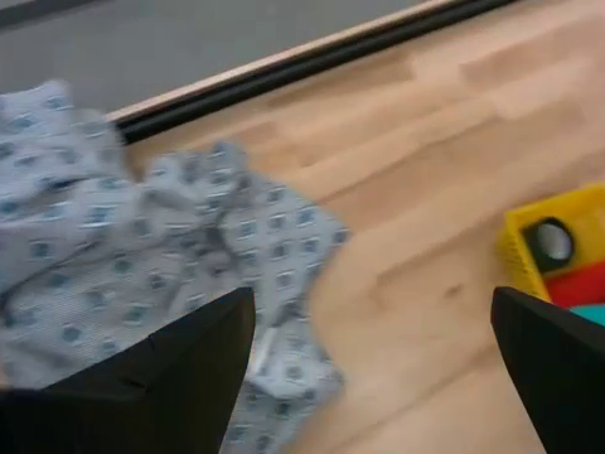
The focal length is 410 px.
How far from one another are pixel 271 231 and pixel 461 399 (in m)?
0.24

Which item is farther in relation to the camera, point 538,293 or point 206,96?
point 206,96

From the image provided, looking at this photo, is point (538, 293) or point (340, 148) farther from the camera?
point (340, 148)

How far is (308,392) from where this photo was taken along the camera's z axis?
34.9 centimetres

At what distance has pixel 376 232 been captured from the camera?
410mm

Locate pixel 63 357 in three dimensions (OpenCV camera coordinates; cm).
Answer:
(-16.8, 9.3, 30.2)

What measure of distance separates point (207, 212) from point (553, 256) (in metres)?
0.32

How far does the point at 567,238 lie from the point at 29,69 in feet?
5.38

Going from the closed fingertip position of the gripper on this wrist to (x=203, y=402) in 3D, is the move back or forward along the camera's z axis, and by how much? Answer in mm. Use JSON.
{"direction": "back", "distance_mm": 31}

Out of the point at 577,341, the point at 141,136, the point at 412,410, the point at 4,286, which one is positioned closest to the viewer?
the point at 577,341

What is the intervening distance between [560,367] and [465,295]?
1.121 feet

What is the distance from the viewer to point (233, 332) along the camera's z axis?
0.296ft

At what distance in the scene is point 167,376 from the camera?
65 millimetres

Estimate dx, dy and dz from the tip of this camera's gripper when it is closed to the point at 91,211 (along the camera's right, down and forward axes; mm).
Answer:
(-166, -31, 189)

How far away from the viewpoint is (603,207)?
37.9 centimetres

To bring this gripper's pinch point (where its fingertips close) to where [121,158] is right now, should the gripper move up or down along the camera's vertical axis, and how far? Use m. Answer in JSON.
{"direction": "up", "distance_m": 0.072}

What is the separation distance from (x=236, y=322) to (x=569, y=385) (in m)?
0.07

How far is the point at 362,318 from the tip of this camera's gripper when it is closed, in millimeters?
289

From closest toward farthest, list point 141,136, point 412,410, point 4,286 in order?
point 4,286
point 412,410
point 141,136

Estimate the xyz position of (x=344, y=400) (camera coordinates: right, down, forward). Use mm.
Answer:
(39, 159, 369)

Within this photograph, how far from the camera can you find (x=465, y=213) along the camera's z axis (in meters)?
0.42

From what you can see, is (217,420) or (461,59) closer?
(217,420)

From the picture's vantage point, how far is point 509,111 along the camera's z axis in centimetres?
45.7

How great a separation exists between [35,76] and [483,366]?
159.4 centimetres

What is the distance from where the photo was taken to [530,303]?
0.292 feet

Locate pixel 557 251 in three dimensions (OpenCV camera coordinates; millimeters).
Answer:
(238, 23, 357)

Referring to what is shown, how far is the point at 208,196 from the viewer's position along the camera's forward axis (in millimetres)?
388
